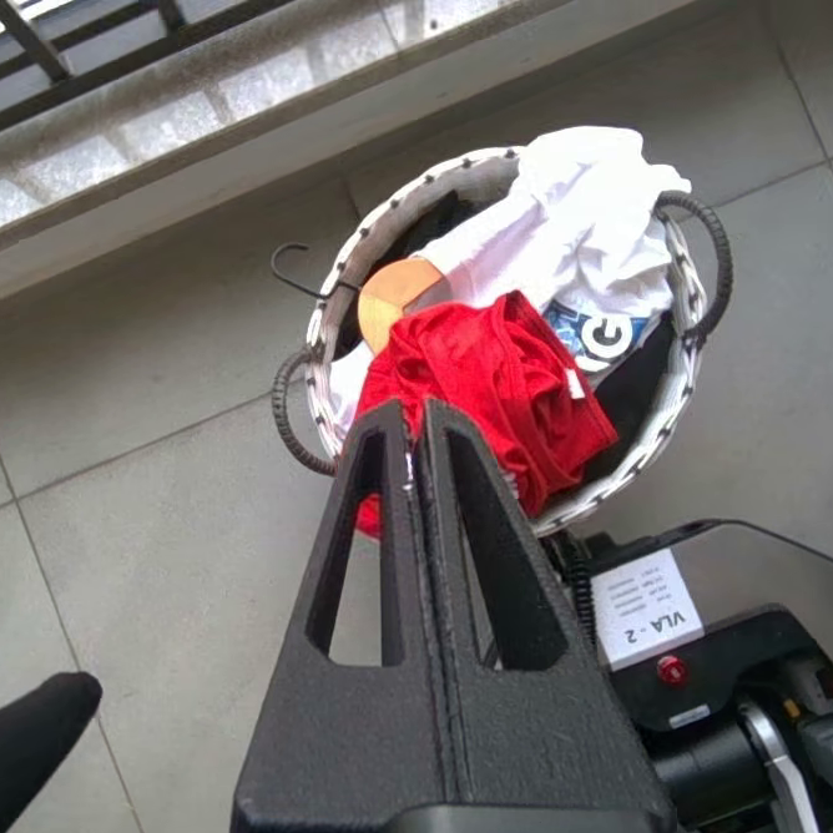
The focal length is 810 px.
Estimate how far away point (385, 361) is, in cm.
72.6
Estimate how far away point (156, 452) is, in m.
1.187
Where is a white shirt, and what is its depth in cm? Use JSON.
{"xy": [575, 225], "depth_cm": 75.0}
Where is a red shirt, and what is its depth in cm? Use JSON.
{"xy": [500, 379], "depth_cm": 69.1}
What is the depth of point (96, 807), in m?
1.216
